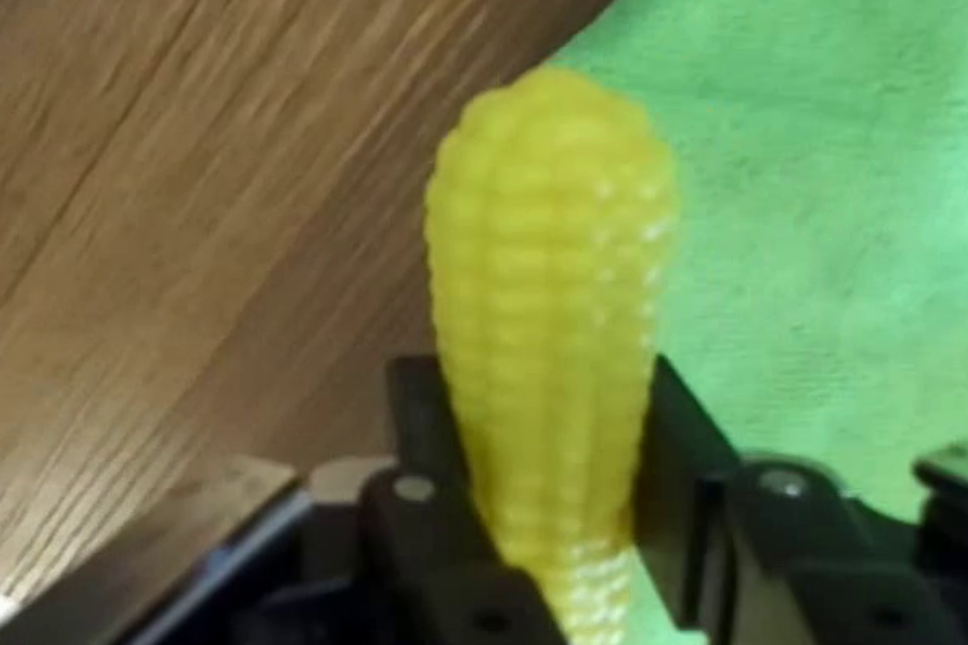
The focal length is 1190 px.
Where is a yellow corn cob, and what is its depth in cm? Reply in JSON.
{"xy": [548, 222], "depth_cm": 14.1}
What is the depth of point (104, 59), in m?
0.256
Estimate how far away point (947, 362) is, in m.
0.251
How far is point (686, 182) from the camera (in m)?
0.236
